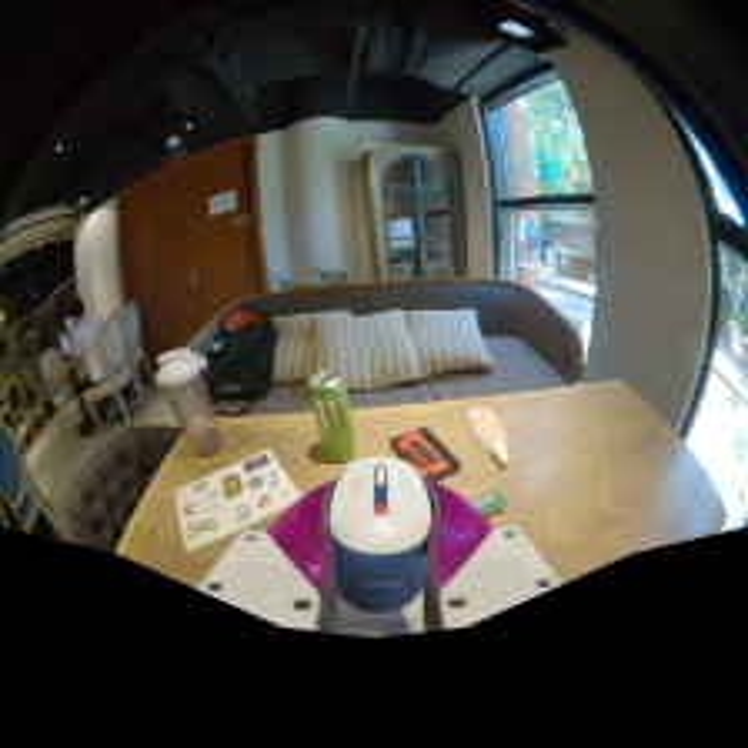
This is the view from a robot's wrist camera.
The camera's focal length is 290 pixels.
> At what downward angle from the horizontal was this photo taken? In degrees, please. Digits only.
27
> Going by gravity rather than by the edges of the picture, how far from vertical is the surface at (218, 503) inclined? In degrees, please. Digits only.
89
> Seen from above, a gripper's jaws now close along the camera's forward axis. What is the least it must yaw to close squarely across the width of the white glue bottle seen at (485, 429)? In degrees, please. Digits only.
83
